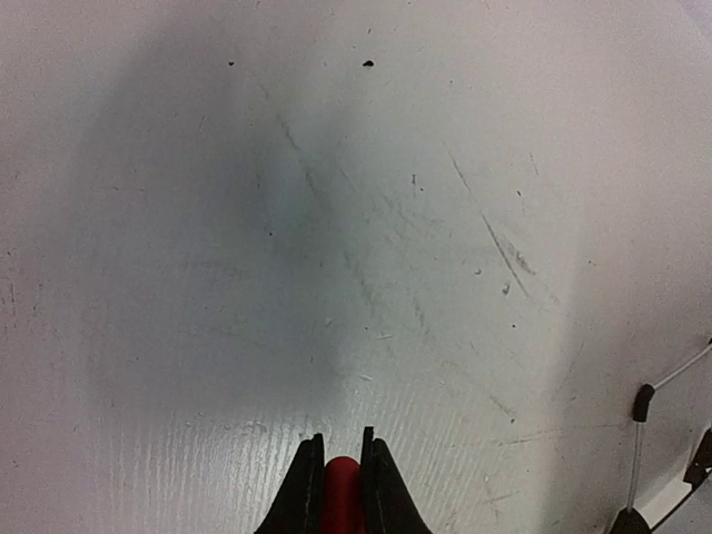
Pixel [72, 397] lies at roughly 11 cm from the camera.
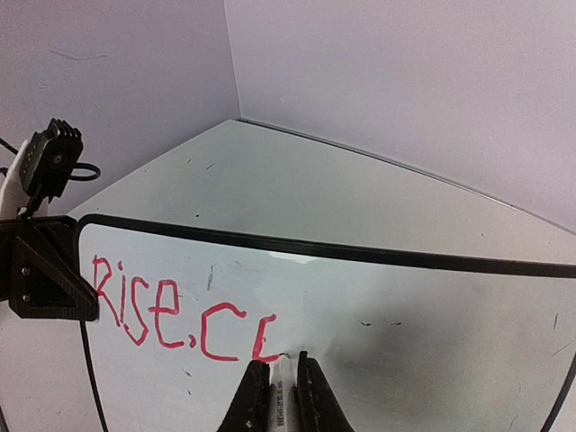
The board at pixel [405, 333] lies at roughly 12 cm from the camera.
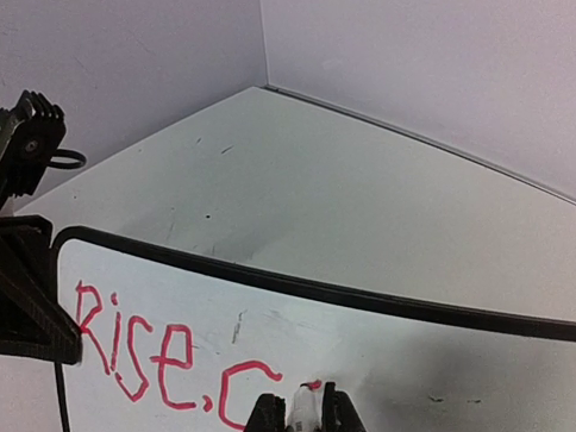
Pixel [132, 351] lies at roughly 16 cm from the camera.
